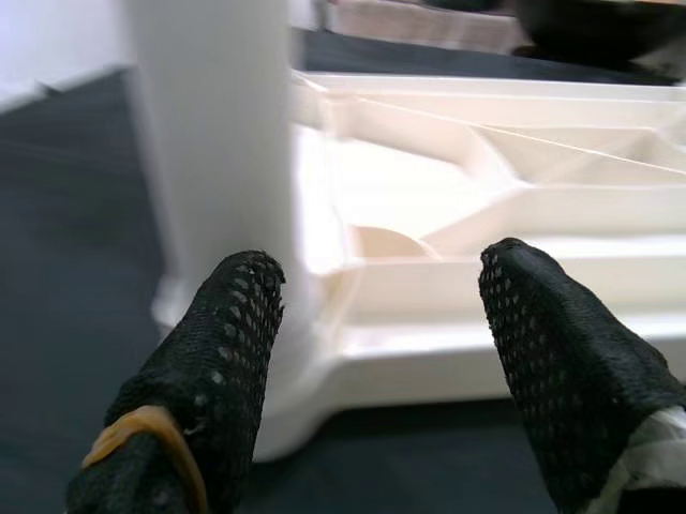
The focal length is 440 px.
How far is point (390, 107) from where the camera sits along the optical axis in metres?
0.315

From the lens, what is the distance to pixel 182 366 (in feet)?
0.198

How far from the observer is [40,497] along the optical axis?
0.118m

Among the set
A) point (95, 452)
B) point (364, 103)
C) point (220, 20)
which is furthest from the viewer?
point (364, 103)

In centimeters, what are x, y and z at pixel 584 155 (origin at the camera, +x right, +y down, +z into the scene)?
(14.8, -6.0, 26.7)

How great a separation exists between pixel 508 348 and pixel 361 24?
3.704ft

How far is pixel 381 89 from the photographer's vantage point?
0.348 metres

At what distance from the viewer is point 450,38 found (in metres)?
1.018

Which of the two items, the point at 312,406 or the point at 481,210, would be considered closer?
the point at 312,406

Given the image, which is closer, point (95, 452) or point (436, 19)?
point (95, 452)

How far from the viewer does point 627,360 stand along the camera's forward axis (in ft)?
0.192

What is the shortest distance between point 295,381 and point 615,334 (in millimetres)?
93

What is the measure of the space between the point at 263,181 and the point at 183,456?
0.062m

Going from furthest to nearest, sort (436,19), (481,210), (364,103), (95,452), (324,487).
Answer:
(436,19) → (364,103) → (481,210) → (324,487) → (95,452)

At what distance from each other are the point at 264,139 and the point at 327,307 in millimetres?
68

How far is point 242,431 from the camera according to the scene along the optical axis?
0.064m

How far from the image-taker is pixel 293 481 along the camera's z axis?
5.05 inches

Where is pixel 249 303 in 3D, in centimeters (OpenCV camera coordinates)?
(-1.7, 0.9, 7.8)

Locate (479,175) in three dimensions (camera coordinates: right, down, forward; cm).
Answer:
(8.4, -4.9, 27.0)

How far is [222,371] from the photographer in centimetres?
6.2

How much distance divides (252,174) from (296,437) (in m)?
0.087

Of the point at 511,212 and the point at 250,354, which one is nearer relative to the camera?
the point at 250,354

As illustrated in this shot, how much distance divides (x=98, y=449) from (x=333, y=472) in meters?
0.090
